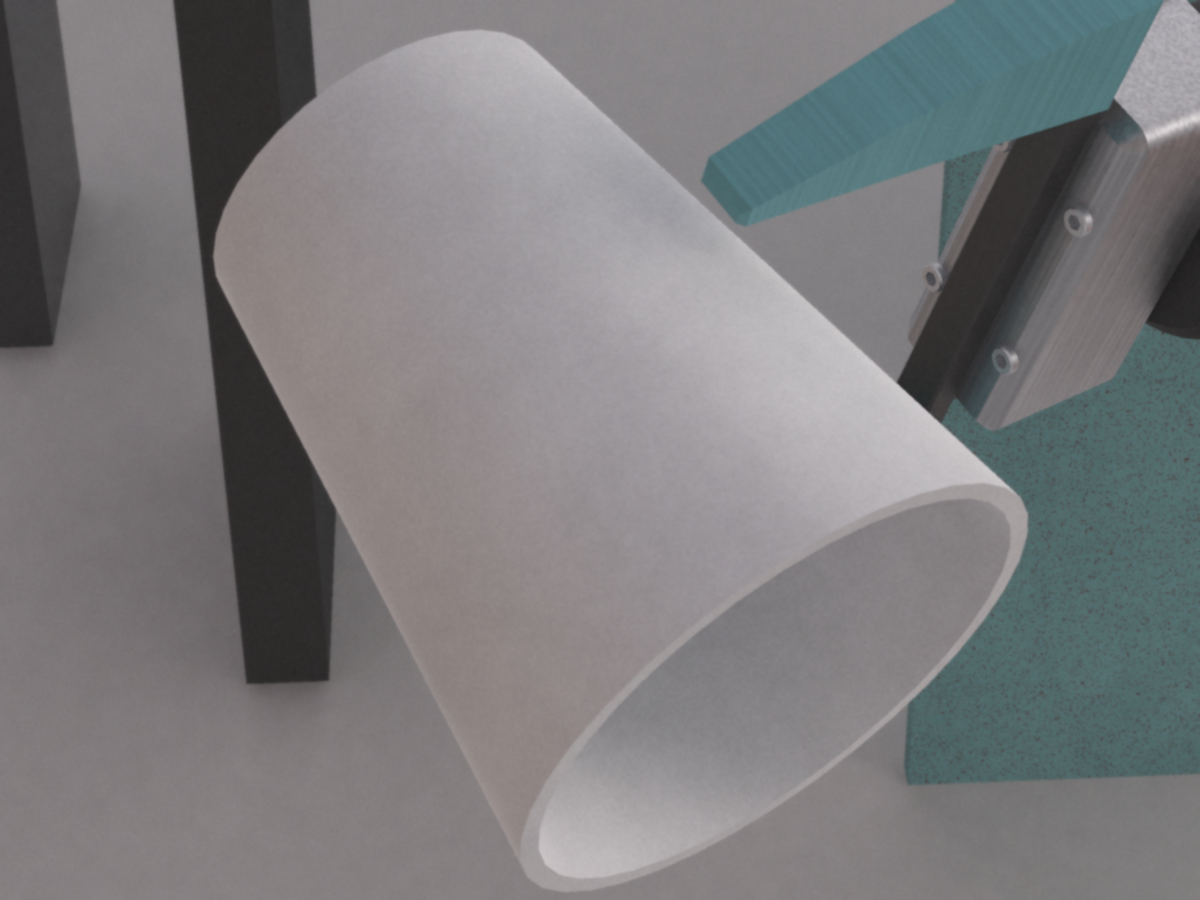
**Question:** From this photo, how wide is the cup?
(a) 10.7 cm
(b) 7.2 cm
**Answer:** (b)

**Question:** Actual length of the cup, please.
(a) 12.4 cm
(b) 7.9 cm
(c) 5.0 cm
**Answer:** (a)

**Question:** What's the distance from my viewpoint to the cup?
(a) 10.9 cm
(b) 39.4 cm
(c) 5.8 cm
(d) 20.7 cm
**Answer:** (b)

